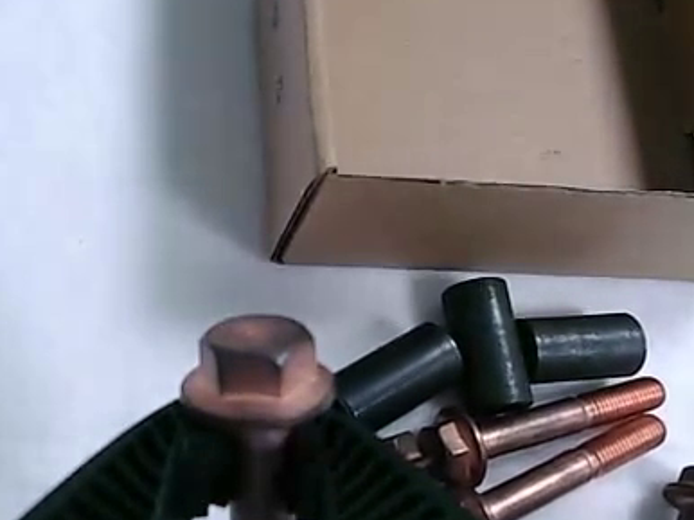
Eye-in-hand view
Distance from camera to the point at <630, 107>: does it exceed 4 in? Reply YES or NO.
YES.
I'm wondering how far the point at <450, 358> is from the cardboard box near <529, 229>. In inches, please. Just the number.
1.5
how far between the point at <195, 9> and the point at <470, 358>
In inches, please. Just the number.
5.0
Is distance camera to the cardboard box near <529, 229> smaller than 3.6 in? Reply YES or NO.
NO.
